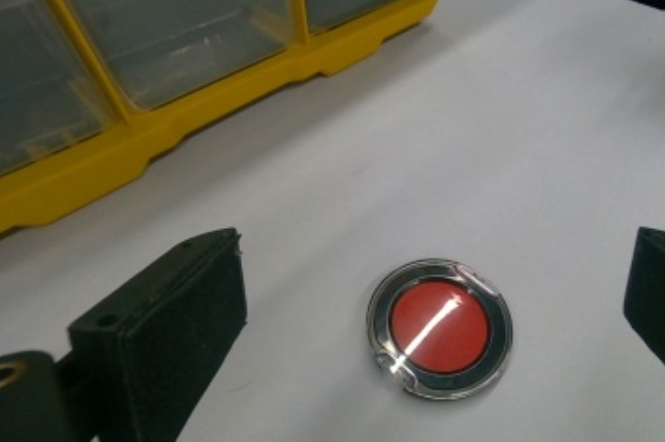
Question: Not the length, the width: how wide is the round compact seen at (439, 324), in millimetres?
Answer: 60 mm

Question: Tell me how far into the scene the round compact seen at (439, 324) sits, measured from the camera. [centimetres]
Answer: 17.0 cm

